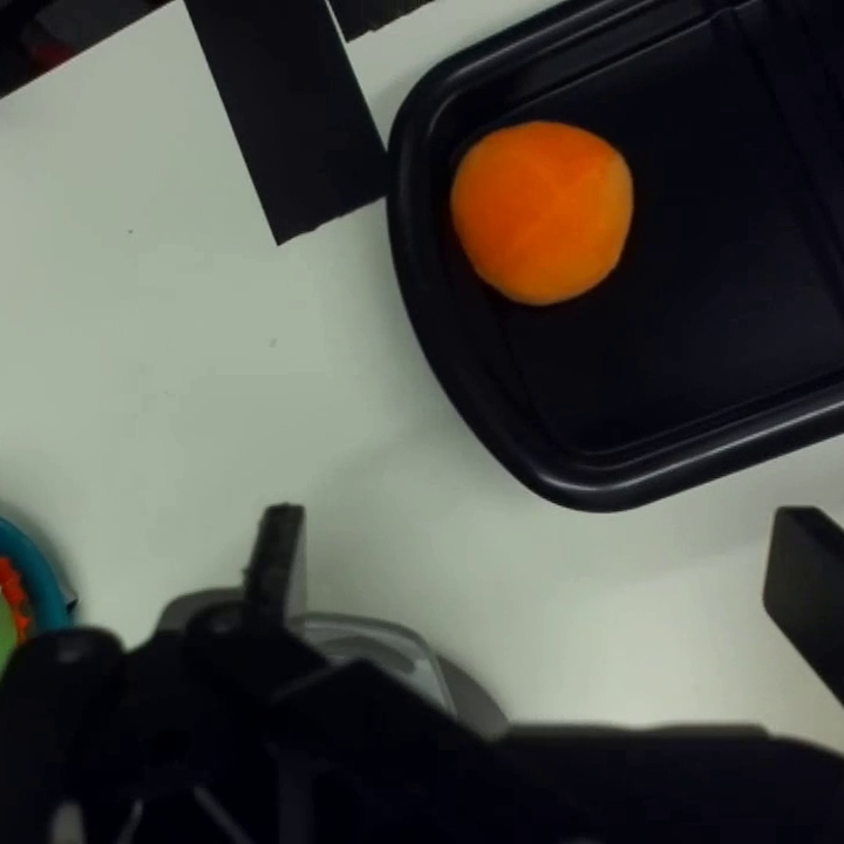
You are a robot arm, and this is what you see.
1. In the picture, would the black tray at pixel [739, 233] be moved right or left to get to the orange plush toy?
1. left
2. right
1. left
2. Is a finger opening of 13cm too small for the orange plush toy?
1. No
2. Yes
1. No
